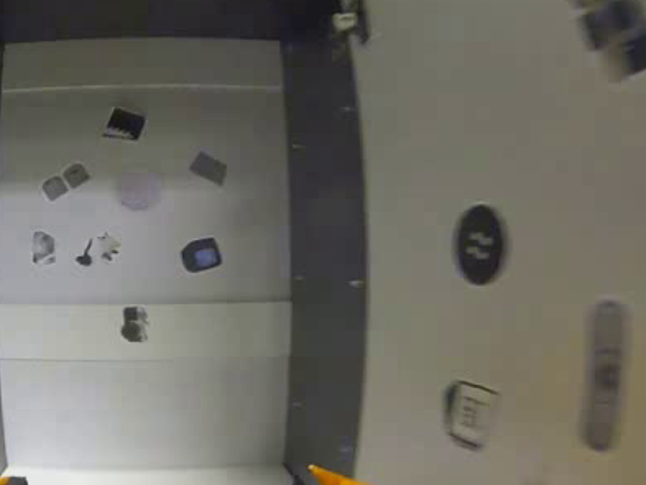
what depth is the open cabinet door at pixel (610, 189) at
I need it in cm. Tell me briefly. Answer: About 17.5 centimetres.
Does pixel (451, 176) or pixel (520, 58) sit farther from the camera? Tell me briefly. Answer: Pixel (451, 176), it's more distant.
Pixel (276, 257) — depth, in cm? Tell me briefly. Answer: I'd estimate 63.9 centimetres.
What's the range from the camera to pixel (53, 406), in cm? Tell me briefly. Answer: It's roughly 54.5 centimetres from the lens.
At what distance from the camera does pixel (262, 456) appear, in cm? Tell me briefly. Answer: About 61.7 centimetres.
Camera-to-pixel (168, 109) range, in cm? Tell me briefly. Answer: 61.3 centimetres from the camera.
